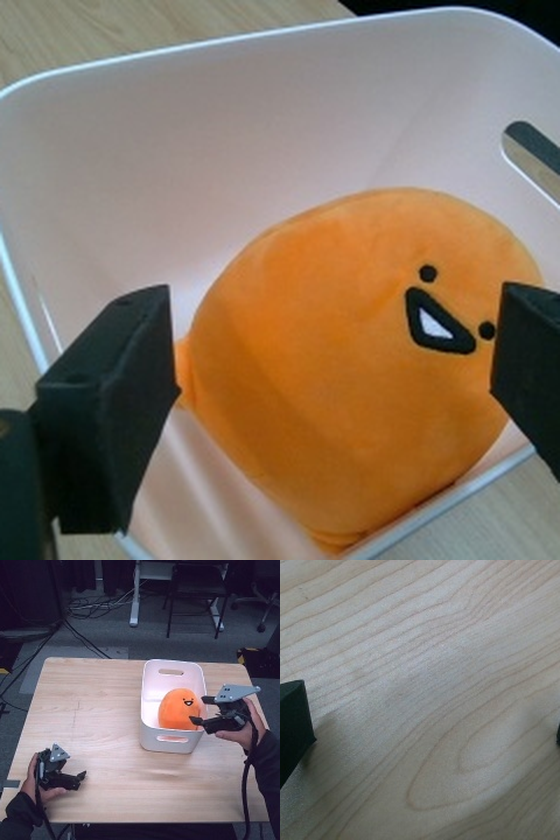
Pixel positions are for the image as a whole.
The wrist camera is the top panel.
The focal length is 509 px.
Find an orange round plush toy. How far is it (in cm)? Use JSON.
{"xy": [346, 360], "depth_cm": 16.7}
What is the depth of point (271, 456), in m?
0.18
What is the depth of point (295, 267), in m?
0.18
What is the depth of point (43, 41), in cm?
43.1
